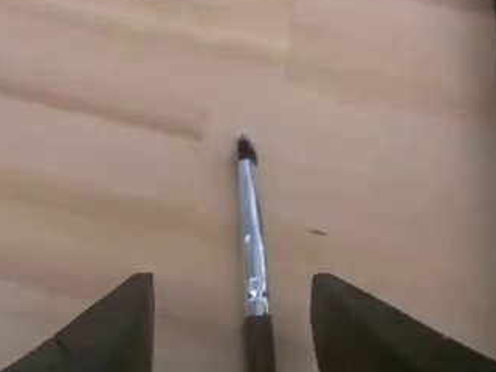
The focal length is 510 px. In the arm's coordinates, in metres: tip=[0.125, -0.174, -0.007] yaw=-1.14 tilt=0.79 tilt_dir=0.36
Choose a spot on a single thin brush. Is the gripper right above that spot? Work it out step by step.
Single thin brush: pixel (248, 276)
Going straight down, the gripper lands at: (226, 316)
Gap right in the picture ≈ 0.006 m
Gap up in the picture ≈ 0.010 m
Picture right, in the arm's axes = (cos(yaw), sin(yaw)) = (cos(-1.14), sin(-1.14)) = (0.418, -0.909)
Picture up, in the arm's axes = (-sin(yaw), cos(yaw)) = (0.909, 0.418)
Move = gap right * picture right + gap up * picture up = 0.006 * (0.418, -0.909) + 0.010 * (0.909, 0.418) = (0.012, -0.001) m
New position = tip + move = (0.125, -0.174) + (0.012, -0.001) = (0.137, -0.175) m
Length of the move = sqrt(0.012^2 + (-0.001)^2) = 0.012 m
Lined up (within 0.02 m)? 0.012 < 0.02, so yes
